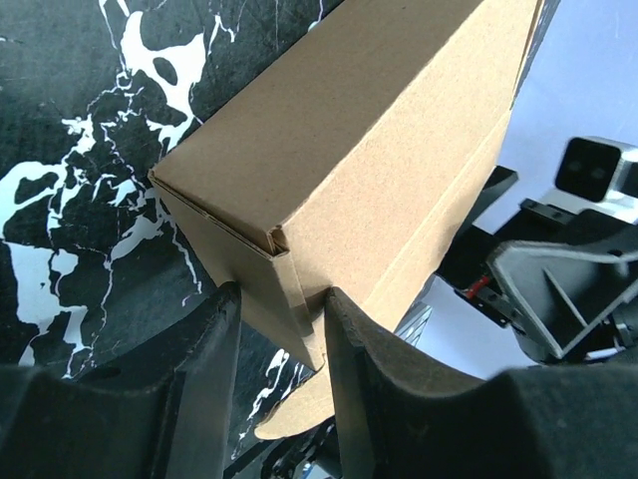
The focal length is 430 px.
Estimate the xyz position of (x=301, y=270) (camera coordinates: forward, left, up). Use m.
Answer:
(0.118, 0.005, -0.009)

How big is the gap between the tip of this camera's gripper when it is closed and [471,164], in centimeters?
12.5

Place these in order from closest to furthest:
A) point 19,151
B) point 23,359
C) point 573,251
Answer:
point 19,151 → point 23,359 → point 573,251

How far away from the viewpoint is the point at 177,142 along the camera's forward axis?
12.8 cm

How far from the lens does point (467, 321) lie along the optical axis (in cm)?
64.3

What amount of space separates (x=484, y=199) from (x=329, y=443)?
0.28 m

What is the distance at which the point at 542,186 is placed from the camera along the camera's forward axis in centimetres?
55.0

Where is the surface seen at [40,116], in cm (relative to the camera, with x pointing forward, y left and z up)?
(9.2, 6.3, 2.8)

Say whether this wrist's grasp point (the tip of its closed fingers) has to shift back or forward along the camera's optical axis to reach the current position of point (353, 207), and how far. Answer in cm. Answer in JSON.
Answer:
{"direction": "back", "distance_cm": 2.2}

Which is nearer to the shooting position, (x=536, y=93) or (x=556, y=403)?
(x=556, y=403)

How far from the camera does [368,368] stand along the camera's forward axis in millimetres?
78

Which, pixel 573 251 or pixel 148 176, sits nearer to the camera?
pixel 148 176

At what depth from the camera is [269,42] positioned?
0.14 metres

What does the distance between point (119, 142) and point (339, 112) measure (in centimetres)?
6.1

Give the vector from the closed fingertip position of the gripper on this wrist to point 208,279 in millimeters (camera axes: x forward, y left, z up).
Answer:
(24, 31, 3)

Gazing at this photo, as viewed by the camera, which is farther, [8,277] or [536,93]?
[536,93]

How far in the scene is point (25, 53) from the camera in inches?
3.33

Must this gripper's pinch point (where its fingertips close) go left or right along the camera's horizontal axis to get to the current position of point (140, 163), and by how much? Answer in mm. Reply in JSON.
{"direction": "left", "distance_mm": 38}

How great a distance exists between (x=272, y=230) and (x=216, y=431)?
1.92 inches

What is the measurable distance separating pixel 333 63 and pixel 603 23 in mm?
497

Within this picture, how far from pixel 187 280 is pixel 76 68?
0.09m

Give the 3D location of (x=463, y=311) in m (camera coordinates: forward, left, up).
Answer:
(0.643, -0.209, -0.106)

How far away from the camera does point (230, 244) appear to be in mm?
116

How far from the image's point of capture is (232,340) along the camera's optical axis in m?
0.12

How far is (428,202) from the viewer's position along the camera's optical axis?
0.19 metres

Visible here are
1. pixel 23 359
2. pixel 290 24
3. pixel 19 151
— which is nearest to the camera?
pixel 19 151

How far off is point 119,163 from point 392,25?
0.322 ft
